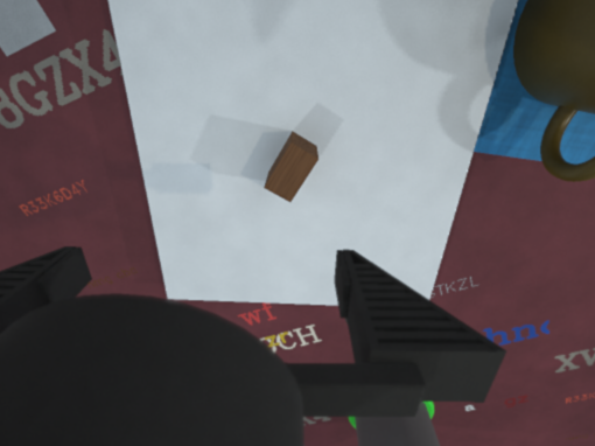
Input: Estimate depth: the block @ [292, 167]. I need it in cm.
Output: 18.2 centimetres
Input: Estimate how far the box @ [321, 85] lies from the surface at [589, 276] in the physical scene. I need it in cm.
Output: 28.0 centimetres
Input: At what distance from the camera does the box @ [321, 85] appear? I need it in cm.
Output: 18.8 centimetres
